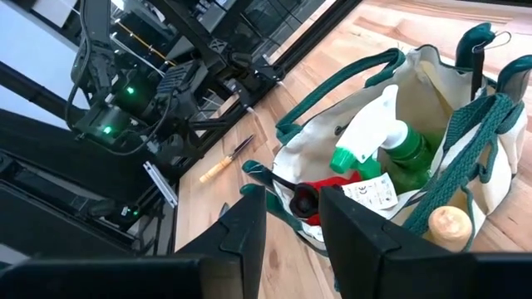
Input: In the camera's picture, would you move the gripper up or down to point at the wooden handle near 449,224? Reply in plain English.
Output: In this camera frame, the fingers aim at the wooden handle near 449,224 once they move down.
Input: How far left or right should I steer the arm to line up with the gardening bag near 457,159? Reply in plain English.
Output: The lateral offset of the gardening bag near 457,159 from the gripper fingertips is 3.5 inches to the right.
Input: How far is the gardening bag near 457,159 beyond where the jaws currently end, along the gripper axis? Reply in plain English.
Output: Measured along the approach axis, the fingertips are short of the gardening bag near 457,159 by 1.4 inches.
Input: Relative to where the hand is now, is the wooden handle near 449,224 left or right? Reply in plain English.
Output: To center on the wooden handle near 449,224, the arm must translate right.
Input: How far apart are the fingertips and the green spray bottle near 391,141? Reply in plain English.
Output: The gap from the gripper tips to the green spray bottle near 391,141 is around 5.6 inches.
